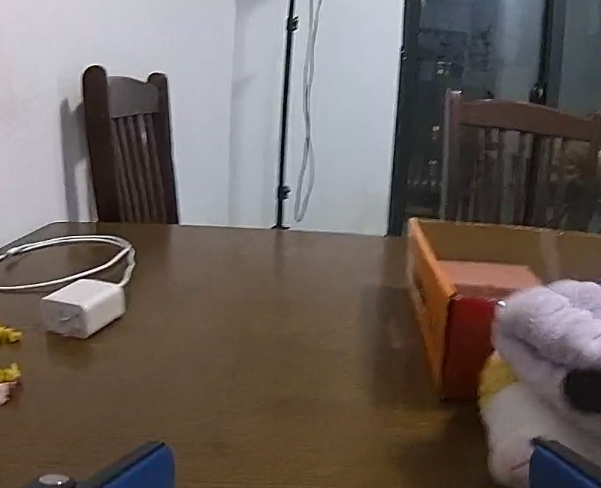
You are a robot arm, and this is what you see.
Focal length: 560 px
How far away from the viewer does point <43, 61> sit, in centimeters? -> 72.4 centimeters
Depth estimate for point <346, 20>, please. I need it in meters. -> 1.865 meters
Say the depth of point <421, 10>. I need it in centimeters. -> 191.2 centimeters
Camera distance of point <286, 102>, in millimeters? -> 1783 millimeters
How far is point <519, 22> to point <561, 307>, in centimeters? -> 204.8 centimeters
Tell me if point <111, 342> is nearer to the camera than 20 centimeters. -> No
